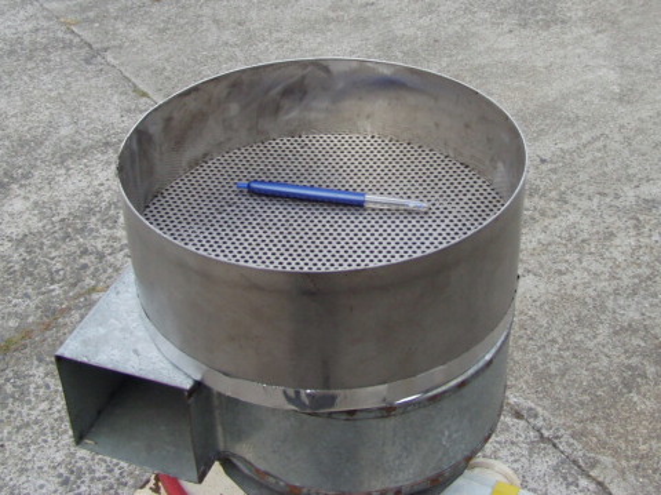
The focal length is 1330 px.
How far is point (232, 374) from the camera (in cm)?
91.3
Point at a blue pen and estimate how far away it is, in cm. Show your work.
Pixel: (329, 195)
Edge pixels: (237, 185), (426, 207)
Apparent size = sqrt((426 - 237)**2 + (207 - 185)**2) = 190 px
Physical size ~ 14.3 cm
Distance = focal length * physical size / apparent size = 1330 * 14.3 / 190 = 100.1 cm
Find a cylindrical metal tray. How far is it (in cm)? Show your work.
Pixel: (325, 255)
Edge pixels: (127, 228), (518, 233)
Apparent size = sqrt((518 - 127)**2 + (233 - 228)**2) = 391 px
Physical size ~ 28.3 cm
Distance = focal length * physical size / apparent size = 1330 * 28.3 / 391 = 96.3 cm
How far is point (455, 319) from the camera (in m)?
0.910
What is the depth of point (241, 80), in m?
1.038
